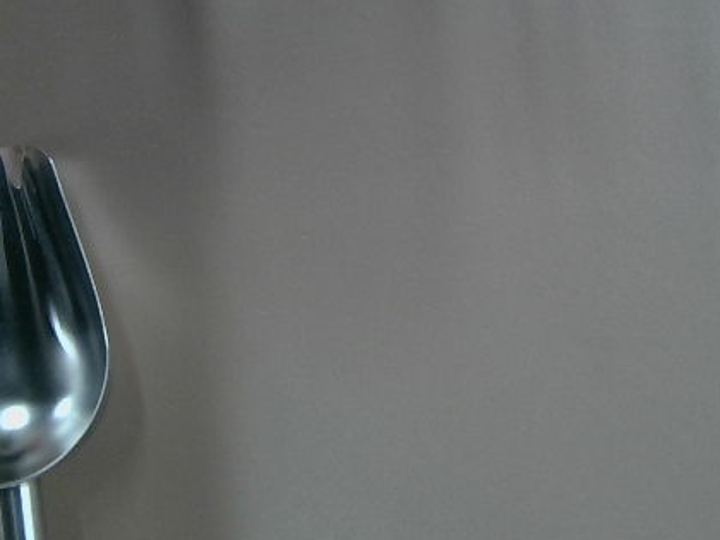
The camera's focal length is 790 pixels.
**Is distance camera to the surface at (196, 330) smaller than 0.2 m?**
no

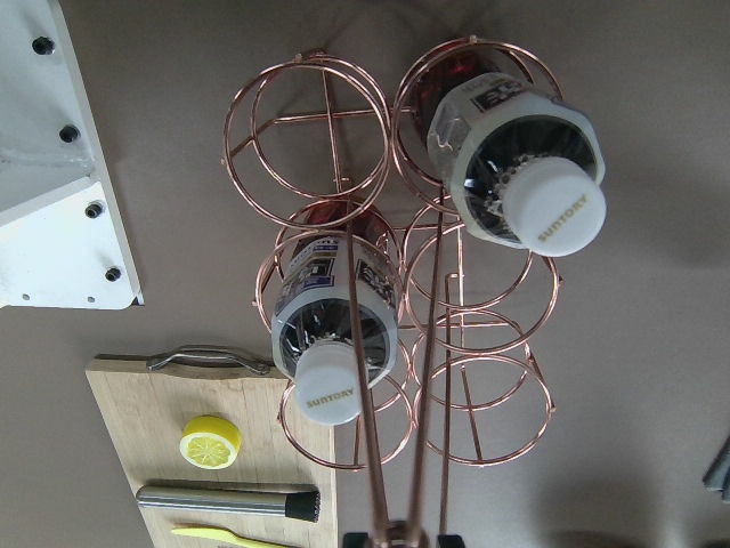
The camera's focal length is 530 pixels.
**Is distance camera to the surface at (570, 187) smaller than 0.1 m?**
no

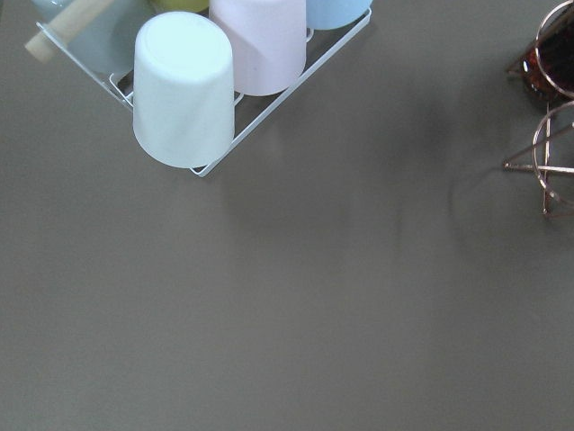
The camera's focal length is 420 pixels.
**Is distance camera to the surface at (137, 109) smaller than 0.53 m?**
yes

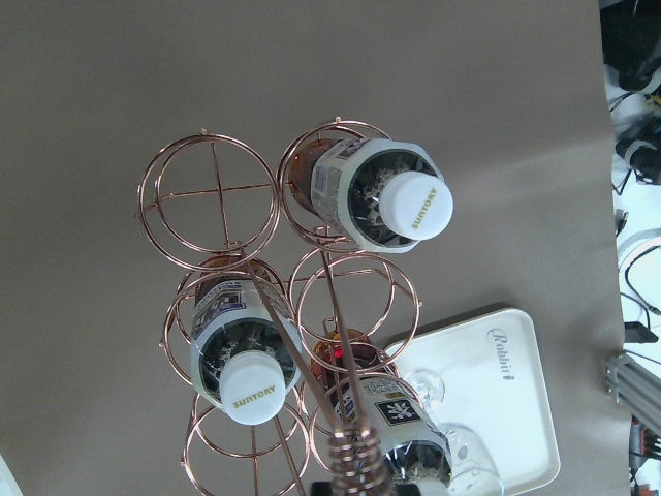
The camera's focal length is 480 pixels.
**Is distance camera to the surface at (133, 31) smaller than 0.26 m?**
no

